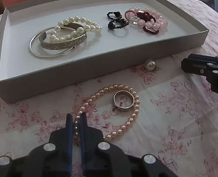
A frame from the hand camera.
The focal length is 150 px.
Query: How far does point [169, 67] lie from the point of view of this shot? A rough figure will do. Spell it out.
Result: eighteen centimetres
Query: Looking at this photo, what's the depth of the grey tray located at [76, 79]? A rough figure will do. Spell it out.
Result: fourteen centimetres
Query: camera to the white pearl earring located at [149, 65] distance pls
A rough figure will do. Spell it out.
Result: seventeen centimetres
